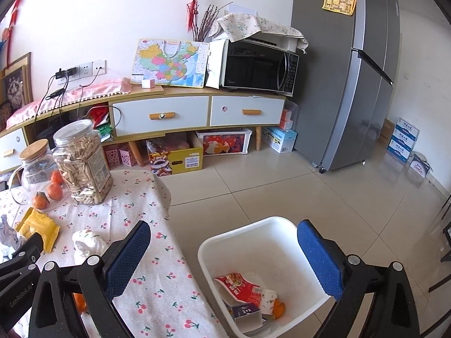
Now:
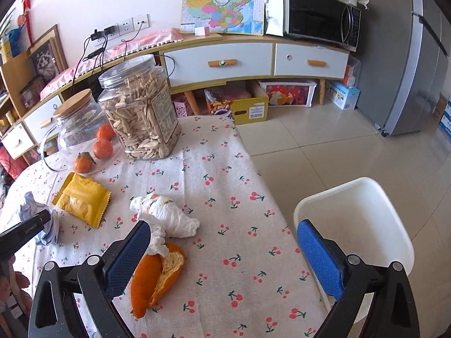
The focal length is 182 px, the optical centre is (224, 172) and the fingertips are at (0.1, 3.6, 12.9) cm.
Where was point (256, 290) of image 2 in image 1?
[156, 303]
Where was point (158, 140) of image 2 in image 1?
[94, 190]
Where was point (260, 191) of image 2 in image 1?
[164, 232]
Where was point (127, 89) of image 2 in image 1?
[72, 148]
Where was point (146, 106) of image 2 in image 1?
[84, 164]
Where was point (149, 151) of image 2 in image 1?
[88, 197]
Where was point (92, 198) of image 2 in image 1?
[46, 230]
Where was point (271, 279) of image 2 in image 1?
[167, 296]
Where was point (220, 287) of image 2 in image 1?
[130, 298]
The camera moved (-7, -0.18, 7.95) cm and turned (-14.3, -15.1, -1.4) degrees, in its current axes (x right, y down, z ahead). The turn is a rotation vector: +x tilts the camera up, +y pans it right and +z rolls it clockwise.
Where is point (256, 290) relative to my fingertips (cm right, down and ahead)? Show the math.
Match in image 1: (156, 303)
Lens distortion: too large to triangulate
Depth ≈ 15.3 cm
Right of the camera ≈ 3.2 cm
Down from the camera ≈ 11.9 cm
Offset = (right, down, depth) − fingertips = (3.2, 11.9, 15.3) − (0.1, 3.6, 12.9) = (3.1, 8.3, 2.4) cm
Would the fingertips close on that exact spot? no
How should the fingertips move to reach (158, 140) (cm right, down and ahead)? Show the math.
Match in image 1: (94, 190)
Lens distortion: too large to triangulate
Depth ≈ 25.8 cm
Right of the camera ≈ -9.9 cm
Down from the camera ≈ -4.8 cm
Offset = (right, down, depth) − fingertips = (-9.9, -4.8, 25.8) − (0.1, 3.6, 12.9) = (-10.0, -8.4, 12.9) cm
Would the fingertips close on that exact spot? no
